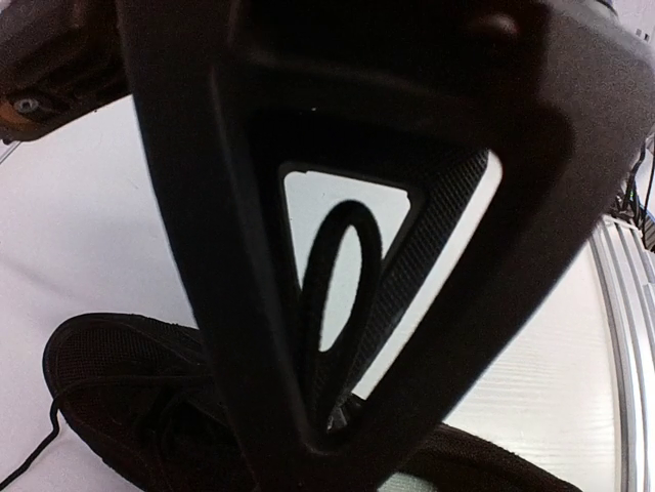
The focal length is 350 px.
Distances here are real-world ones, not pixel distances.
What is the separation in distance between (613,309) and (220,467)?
13.71 inches

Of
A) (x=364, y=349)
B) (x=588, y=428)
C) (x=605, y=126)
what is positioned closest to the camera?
(x=605, y=126)

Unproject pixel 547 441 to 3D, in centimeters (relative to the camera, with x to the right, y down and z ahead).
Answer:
(16.2, 14.2, 18.2)

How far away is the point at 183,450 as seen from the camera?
0.357 feet

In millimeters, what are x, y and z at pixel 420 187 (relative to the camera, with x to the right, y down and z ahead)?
(23, -12, 78)

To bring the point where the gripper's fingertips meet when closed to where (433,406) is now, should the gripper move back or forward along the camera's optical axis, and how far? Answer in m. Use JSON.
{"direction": "back", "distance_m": 0.052}

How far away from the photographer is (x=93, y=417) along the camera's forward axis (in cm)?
12.0

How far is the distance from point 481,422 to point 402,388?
0.678 ft

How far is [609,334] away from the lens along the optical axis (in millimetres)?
235

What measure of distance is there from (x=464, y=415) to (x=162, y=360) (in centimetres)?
18.6

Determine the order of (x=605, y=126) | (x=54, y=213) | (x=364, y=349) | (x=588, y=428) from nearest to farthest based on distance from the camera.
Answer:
1. (x=605, y=126)
2. (x=364, y=349)
3. (x=588, y=428)
4. (x=54, y=213)

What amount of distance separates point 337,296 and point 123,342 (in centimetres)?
14.6

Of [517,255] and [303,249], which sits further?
[303,249]

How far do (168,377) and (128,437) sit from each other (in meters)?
0.033

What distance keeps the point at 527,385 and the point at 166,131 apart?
0.270m

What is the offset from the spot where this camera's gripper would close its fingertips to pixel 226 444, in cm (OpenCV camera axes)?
(-3.3, 2.0, 1.2)

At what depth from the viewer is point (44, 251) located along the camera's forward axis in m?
0.242

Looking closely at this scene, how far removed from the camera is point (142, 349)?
5.66 inches

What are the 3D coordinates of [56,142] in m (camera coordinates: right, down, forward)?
(-0.322, -0.119, 0.334)

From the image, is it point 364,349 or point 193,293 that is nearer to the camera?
point 193,293

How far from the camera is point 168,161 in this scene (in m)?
0.033

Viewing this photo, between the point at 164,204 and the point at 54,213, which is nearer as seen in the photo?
the point at 164,204

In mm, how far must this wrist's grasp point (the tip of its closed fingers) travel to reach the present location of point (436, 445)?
55

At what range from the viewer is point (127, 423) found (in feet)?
0.383

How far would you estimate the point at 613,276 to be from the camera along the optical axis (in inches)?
10.46

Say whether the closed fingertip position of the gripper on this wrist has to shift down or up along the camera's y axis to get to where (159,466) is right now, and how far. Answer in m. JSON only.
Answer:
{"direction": "down", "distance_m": 0.039}

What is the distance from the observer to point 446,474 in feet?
0.386
